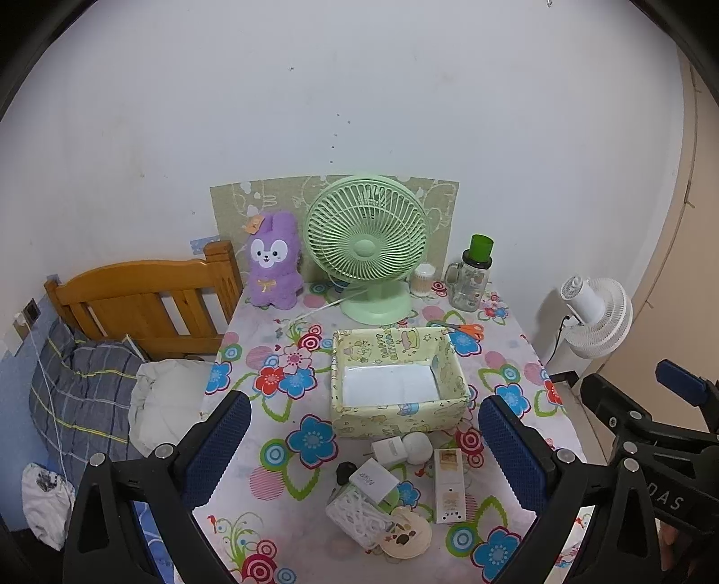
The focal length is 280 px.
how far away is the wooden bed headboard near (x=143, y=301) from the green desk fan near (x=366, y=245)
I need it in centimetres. 76.2 centimetres
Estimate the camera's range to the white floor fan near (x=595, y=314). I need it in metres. 0.656 metres
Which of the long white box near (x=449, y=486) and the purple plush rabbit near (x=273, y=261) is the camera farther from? the purple plush rabbit
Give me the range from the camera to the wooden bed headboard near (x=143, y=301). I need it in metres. 0.688 metres
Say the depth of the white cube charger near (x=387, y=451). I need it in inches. 15.0 inches
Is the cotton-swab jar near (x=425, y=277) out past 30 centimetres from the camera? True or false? true
